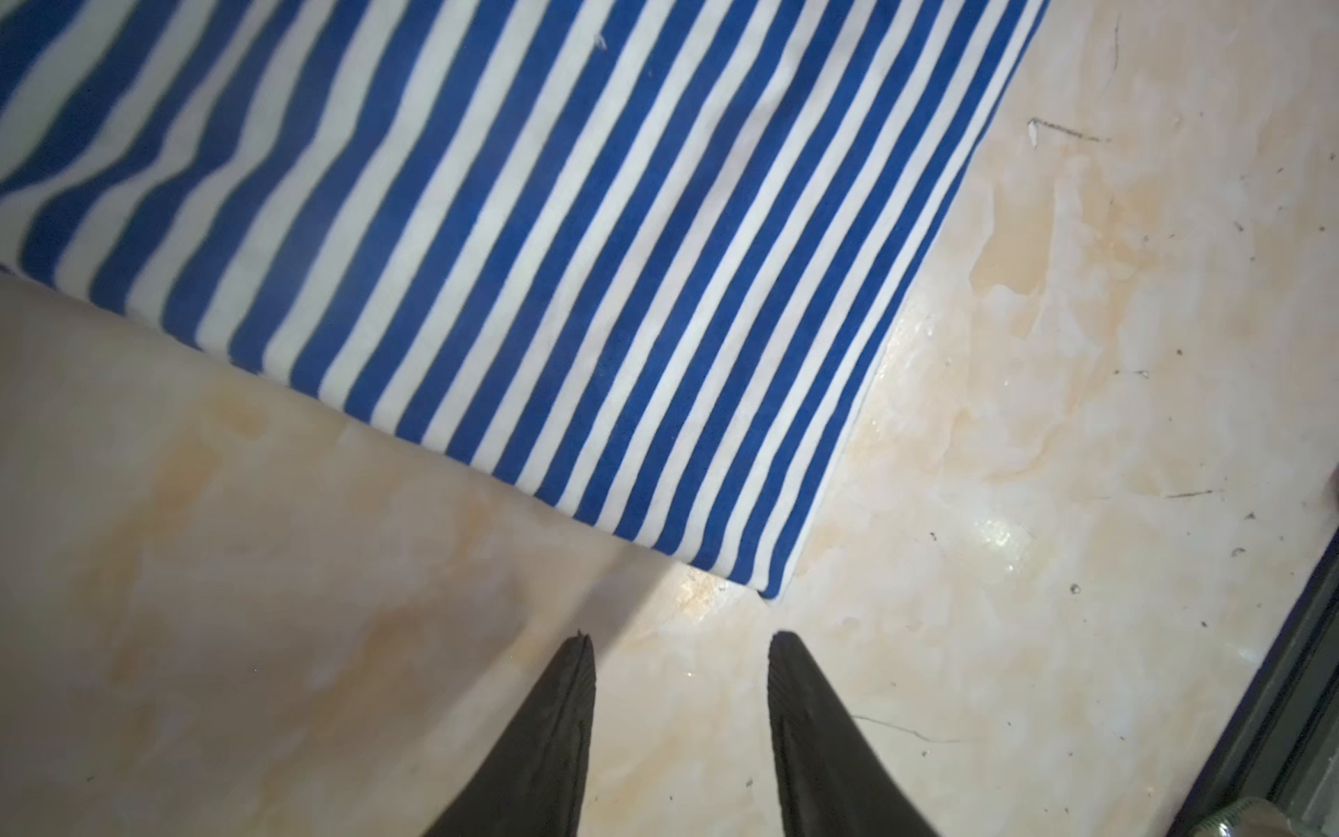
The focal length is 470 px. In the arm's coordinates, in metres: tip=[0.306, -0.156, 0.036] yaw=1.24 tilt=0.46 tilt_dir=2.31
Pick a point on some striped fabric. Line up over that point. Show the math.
Striped fabric: at (565, 231)
Spot straight below the gripper: (646, 602)
Gap right in the image ≈ -0.019 m
Gap up in the image ≈ 0.084 m
Image right, in the arm's axes = (cos(yaw), sin(yaw)) = (cos(1.24), sin(1.24)) = (0.325, 0.946)
Image up, in the arm's axes = (-sin(yaw), cos(yaw)) = (-0.946, 0.325)
Move = gap right × image right + gap up × image up = -0.019 × (0.325, 0.946) + 0.084 × (-0.946, 0.325) = (-0.086, 0.009) m
New position = tip + move = (0.306, -0.156) + (-0.086, 0.009) = (0.220, -0.147) m
Distance to move = √((-0.086)² + 0.009²) = 0.086 m
Lined up already (within 0.02 m)? 0.086 ≥ 0.02, so no
